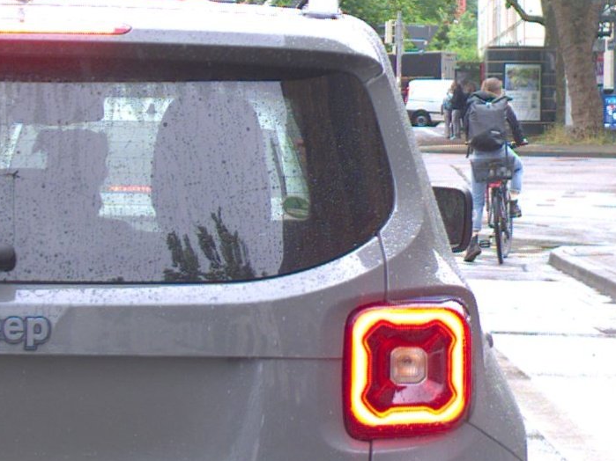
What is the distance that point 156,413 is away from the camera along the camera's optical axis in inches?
189

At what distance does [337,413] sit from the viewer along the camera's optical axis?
15.9ft

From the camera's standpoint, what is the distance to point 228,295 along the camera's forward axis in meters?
4.86

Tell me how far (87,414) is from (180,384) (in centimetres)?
16

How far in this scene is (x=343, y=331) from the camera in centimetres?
488

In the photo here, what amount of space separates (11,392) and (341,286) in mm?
557

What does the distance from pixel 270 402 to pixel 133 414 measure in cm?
22

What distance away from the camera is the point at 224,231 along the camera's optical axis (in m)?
4.81

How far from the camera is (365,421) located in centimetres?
490

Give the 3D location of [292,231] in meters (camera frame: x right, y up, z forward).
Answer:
(-0.03, 0.00, 4.82)

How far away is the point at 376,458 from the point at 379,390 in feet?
0.68

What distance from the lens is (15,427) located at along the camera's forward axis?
4812 millimetres

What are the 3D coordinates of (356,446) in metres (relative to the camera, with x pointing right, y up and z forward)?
(0.08, -0.35, 4.97)

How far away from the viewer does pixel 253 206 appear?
4.88 metres

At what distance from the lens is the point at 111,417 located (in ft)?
15.9

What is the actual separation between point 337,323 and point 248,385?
181 mm

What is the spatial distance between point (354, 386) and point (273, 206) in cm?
35

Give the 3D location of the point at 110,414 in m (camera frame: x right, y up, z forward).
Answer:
(-0.31, -0.29, 4.79)
